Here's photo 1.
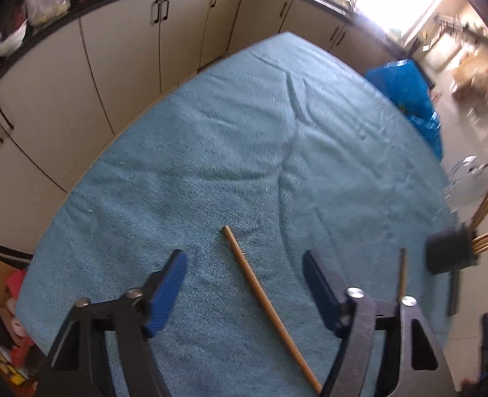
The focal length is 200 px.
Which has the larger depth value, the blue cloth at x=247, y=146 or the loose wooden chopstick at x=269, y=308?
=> the blue cloth
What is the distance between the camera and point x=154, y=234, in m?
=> 0.139 m
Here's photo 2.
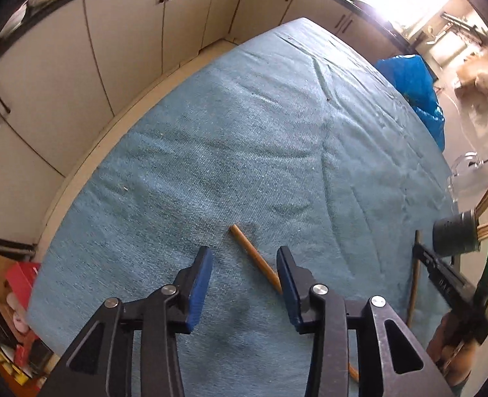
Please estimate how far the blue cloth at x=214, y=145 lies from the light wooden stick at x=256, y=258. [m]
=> 0.093 m
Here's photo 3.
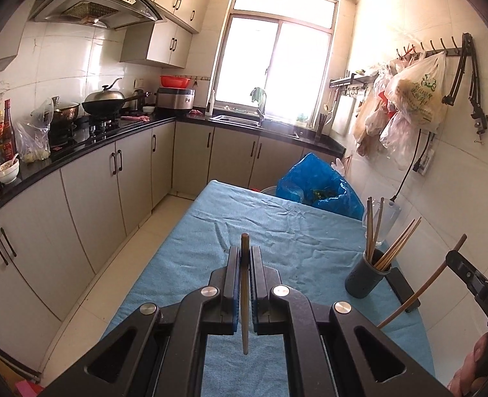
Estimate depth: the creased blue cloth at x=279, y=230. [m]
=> 0.555 m
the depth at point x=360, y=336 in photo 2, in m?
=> 0.060 m
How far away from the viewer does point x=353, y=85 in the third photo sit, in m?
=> 1.311 m
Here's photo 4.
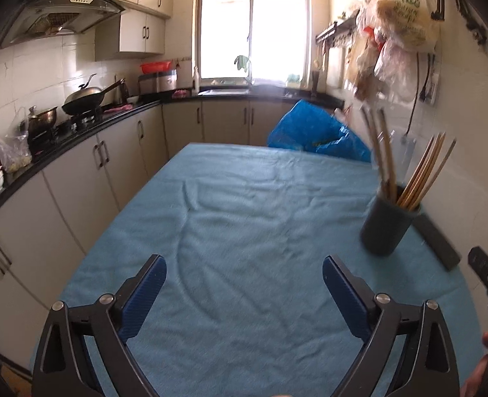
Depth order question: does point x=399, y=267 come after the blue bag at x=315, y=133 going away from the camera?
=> no
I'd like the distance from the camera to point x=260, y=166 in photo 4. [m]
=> 0.493 m
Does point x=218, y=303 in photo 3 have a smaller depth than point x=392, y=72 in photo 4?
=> yes
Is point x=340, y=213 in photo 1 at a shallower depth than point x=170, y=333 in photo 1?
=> no
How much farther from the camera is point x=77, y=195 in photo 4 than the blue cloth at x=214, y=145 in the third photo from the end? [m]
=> 0.565 m
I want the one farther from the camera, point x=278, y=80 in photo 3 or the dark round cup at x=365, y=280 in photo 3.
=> point x=278, y=80 in photo 3
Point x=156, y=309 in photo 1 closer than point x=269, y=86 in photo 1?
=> yes
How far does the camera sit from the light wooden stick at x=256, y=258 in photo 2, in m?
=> 0.140 m
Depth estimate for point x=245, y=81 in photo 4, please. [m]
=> 1.802 m
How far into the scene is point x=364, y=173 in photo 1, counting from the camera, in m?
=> 0.228 m
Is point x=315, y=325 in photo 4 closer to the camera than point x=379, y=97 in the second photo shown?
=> yes
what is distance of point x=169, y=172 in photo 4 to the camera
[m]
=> 0.460 m
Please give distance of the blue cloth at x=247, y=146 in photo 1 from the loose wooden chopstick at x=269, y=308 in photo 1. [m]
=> 0.148 m
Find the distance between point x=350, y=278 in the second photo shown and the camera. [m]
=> 0.161 m
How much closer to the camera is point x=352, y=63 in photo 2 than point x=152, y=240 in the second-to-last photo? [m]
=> 1.031 m
